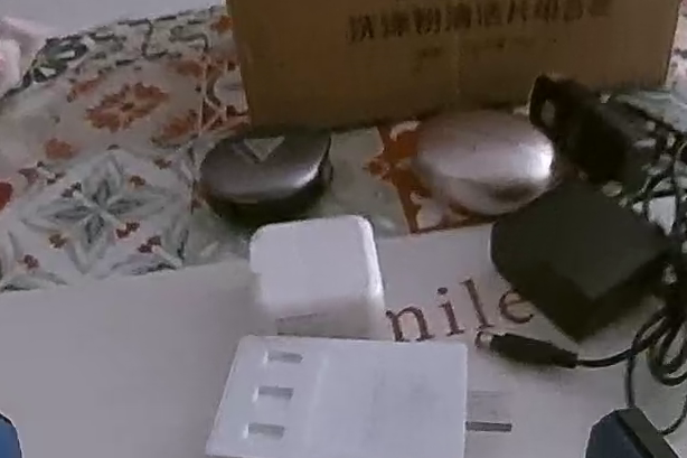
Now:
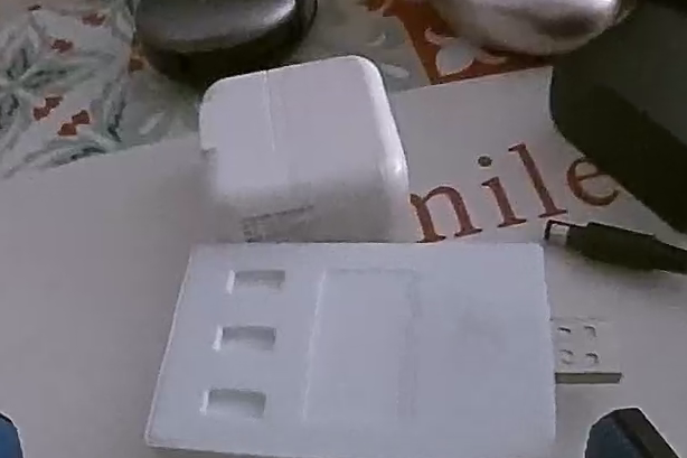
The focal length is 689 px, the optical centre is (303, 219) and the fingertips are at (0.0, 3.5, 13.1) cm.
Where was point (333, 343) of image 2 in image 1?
[329, 398]
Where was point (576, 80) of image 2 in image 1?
[507, 235]
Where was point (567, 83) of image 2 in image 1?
[502, 237]
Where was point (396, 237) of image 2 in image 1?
[374, 337]
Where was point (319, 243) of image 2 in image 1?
[325, 338]
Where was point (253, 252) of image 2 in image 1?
[281, 341]
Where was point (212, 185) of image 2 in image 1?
[256, 297]
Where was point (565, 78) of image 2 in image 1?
[501, 234]
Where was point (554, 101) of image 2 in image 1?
[493, 249]
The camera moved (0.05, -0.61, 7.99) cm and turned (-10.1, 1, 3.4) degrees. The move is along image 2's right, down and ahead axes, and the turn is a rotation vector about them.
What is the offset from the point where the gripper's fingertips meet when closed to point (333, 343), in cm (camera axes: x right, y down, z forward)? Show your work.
Match in image 1: (329, 398)
Lens distortion: too large to triangulate
Estimated depth ≈ 12.7 cm
Right of the camera = (x - centre x) * depth / focal length = (333 - 303) * 12.7 / 689 = 0.6 cm
Down from the camera = (y - centre y) * depth / focal length = (343 - 219) * 12.7 / 689 = 2.3 cm
From the fingertips = (right, down, depth) - fingertips = (0.6, 2.3, 12.7) - (0.0, 3.5, 13.1) = (0.6, -1.2, -0.4) cm
Is that point where the fingertips would close? maybe
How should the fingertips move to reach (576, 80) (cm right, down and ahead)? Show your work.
Match in image 1: (507, 235)
Lens distortion: too large to triangulate
Estimated depth ≈ 15.3 cm
Right of the camera ≈ 6.5 cm
Down from the camera ≈ -3.3 cm
From the fingertips = (right, down, depth) - fingertips = (6.5, -3.3, 15.3) - (0.0, 3.5, 13.1) = (6.5, -6.8, 2.2) cm
Is that point where the fingertips would close? no
